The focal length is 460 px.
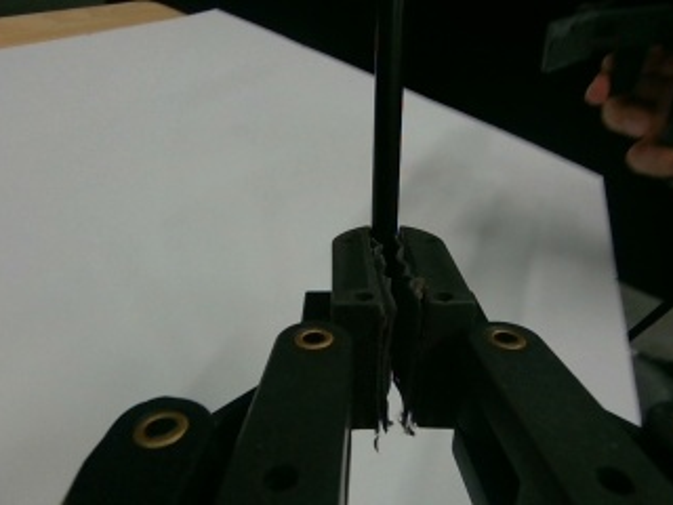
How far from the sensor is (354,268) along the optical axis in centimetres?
9.2

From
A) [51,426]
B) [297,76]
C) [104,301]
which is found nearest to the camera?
[51,426]

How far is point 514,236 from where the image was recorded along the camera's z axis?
34.9 cm

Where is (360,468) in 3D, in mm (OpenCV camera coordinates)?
(10, 85, 180)

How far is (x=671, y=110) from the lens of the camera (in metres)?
0.263

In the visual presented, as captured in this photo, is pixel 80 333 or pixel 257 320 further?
pixel 257 320

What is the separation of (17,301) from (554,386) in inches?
8.34

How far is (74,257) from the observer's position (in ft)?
0.722

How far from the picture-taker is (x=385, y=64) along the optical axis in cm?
9.9

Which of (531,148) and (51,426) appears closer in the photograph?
(51,426)

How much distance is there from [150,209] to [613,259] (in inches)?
13.57

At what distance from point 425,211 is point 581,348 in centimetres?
13.9

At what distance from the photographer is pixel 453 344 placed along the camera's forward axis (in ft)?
0.257

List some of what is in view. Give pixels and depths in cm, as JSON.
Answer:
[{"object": "thin black stick", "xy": [385, 116], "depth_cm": 10.3}]

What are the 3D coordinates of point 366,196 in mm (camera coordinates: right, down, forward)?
(22, -41, 335)

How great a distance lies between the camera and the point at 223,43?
491mm

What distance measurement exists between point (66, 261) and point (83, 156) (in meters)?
0.095

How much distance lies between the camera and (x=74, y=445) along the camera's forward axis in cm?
15.8
